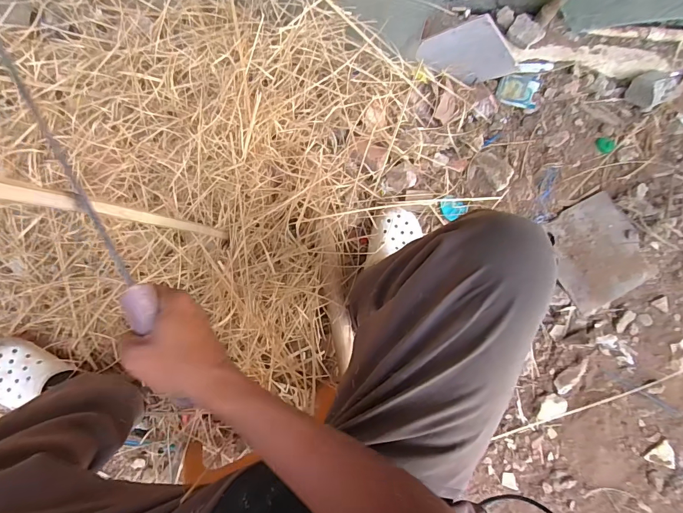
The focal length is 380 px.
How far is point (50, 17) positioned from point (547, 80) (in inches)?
42.07

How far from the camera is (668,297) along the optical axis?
0.928 m

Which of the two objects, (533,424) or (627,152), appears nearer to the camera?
(533,424)

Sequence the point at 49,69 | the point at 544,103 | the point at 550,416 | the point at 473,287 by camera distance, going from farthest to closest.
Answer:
the point at 544,103, the point at 550,416, the point at 49,69, the point at 473,287

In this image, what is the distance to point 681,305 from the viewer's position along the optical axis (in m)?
0.924

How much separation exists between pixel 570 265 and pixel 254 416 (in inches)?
32.47

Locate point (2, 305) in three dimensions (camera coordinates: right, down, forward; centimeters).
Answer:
(-66.9, 9.6, 68.2)

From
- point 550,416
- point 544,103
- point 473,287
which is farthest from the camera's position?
point 544,103

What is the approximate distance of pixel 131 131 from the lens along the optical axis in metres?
0.704

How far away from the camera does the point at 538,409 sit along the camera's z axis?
2.750 feet

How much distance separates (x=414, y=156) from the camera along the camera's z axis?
0.841m

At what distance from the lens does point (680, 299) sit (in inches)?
36.51

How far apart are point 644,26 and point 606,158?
1.064 feet

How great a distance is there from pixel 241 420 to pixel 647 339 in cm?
96.0

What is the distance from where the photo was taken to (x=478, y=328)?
36.7cm

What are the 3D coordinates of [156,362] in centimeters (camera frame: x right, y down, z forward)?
(-14.5, 8.3, 28.4)

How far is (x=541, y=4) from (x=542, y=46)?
0.085m

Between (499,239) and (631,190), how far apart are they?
0.779 metres

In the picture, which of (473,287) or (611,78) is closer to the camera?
(473,287)

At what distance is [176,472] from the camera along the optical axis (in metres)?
0.680

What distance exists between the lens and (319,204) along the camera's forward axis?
2.352 ft

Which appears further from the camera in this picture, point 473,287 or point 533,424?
point 533,424

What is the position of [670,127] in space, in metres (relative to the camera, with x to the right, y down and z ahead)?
(0.749, -0.299, 0.978)
